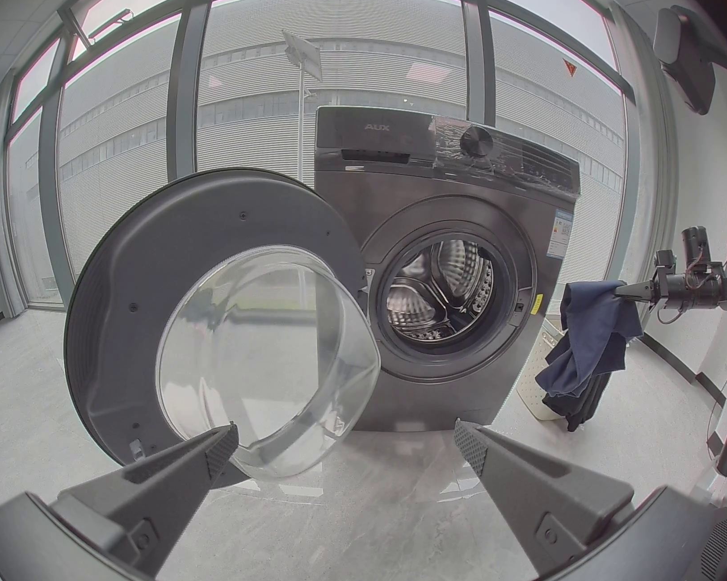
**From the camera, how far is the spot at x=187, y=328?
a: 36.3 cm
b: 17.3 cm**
b

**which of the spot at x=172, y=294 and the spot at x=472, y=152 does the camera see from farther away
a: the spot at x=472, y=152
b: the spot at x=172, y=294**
a

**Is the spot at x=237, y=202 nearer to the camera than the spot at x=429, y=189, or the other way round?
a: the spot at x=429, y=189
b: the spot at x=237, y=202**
b

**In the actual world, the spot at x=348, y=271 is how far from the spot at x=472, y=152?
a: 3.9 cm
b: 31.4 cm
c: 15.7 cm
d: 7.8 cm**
b

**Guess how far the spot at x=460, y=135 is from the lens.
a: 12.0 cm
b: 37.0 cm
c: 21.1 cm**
b

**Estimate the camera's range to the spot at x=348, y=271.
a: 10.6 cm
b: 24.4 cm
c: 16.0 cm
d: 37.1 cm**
d

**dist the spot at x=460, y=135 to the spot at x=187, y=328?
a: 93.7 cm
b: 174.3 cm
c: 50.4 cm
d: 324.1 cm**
c

